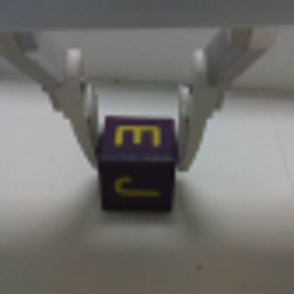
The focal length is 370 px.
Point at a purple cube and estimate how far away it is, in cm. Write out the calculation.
Location: (138, 155)
Edges: (136, 120), (136, 208)
Apparent size = 208 − 120 = 88 px
Real size ≈ 4.2 cm
Depth = focal length × real size / apparent size = 370 × 4.2 / 88 = 17.7 cm
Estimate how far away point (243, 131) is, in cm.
23.3
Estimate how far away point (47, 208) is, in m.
0.18
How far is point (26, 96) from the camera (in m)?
0.26
